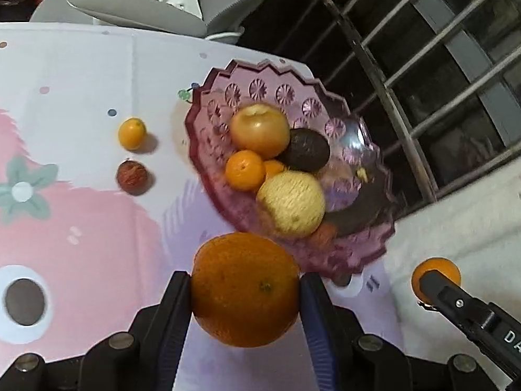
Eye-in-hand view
yellow round fruit (x, y): (290, 202)
red lychee-like fruit in view: Yep.
apple position in the image: (261, 130)
